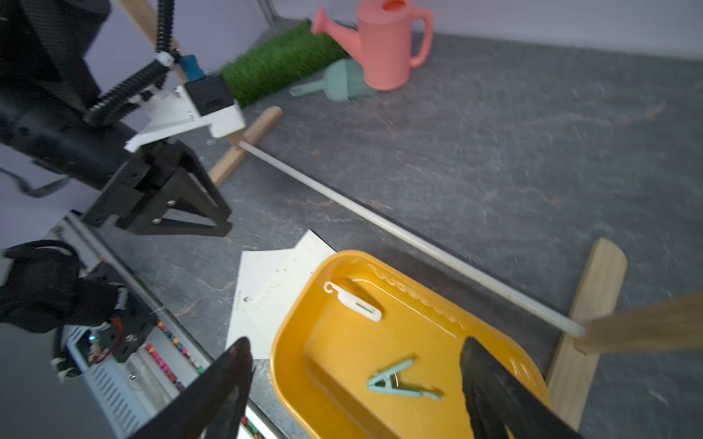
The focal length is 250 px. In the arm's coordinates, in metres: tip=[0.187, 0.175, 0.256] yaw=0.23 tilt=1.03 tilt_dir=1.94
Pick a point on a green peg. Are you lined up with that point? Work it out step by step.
Green peg: pixel (387, 388)
Going straight down, the gripper lands at: (398, 369)
Error right in the image ~ -0.014 m
Error up in the image ~ -0.017 m
Image right, in the arm's axes = (cos(yaw), sin(yaw)) = (cos(0.23), sin(0.23)) = (0.974, 0.228)
Image up, in the arm's axes = (-sin(yaw), cos(yaw)) = (-0.228, 0.974)
Move = error right * image right + error up * image up = -0.014 * (0.974, 0.228) + (-0.017) * (-0.228, 0.974) = (-0.010, -0.020) m
New position = tip + move = (0.187, 0.175) + (-0.010, -0.020) = (0.177, 0.155) m
Length of the move = sqrt((-0.010)**2 + (-0.020)**2) = 0.022 m
Lined up (within 0.02 m)? 0.022 >= 0.02, so no
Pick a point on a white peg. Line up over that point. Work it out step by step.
White peg: pixel (353, 302)
Going straight down, the gripper lands at: (398, 369)
Error right in the image ~ -0.048 m
Error up in the image ~ 0.066 m
Image right, in the arm's axes = (cos(yaw), sin(yaw)) = (cos(0.23), sin(0.23)) = (0.974, 0.228)
Image up, in the arm's axes = (-sin(yaw), cos(yaw)) = (-0.228, 0.974)
Move = error right * image right + error up * image up = -0.048 * (0.974, 0.228) + 0.066 * (-0.228, 0.974) = (-0.062, 0.053) m
New position = tip + move = (0.187, 0.175) + (-0.062, 0.053) = (0.125, 0.228) m
Length of the move = sqrt((-0.062)**2 + 0.053**2) = 0.082 m
Already lined up (within 0.02 m)? 0.082 >= 0.02, so no
